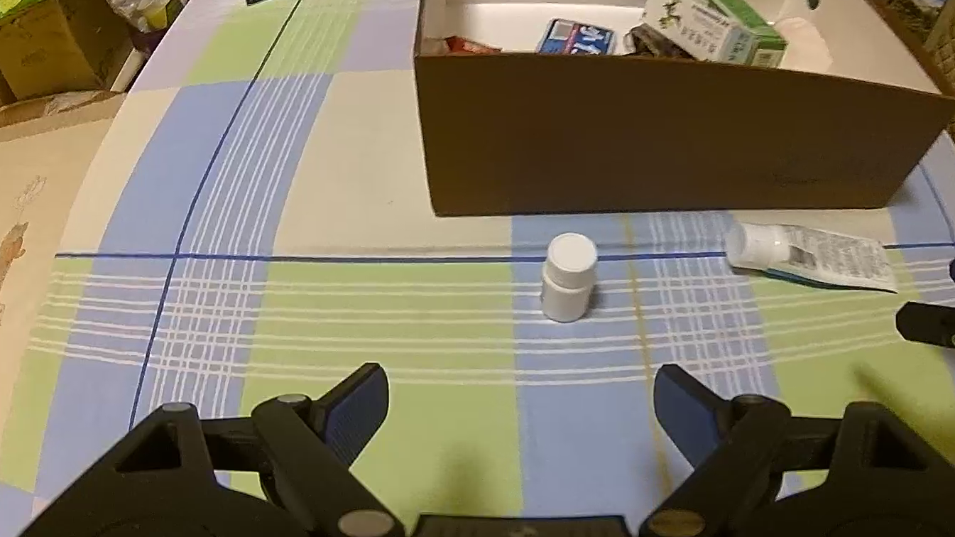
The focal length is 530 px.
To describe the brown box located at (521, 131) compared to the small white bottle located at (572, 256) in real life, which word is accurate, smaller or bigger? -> bigger
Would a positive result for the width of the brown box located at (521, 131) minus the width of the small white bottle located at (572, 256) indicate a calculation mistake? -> no
